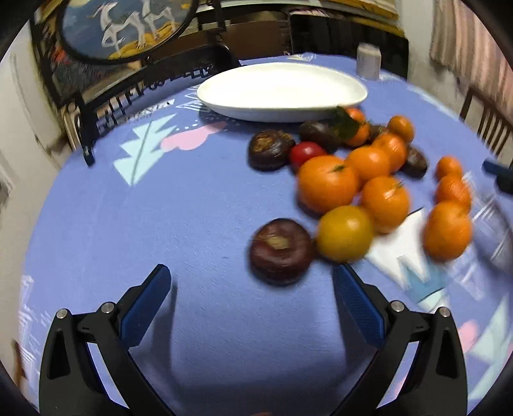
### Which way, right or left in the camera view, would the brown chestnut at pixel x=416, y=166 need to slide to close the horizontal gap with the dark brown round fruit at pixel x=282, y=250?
left

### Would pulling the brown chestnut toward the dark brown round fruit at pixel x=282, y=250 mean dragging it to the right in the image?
no

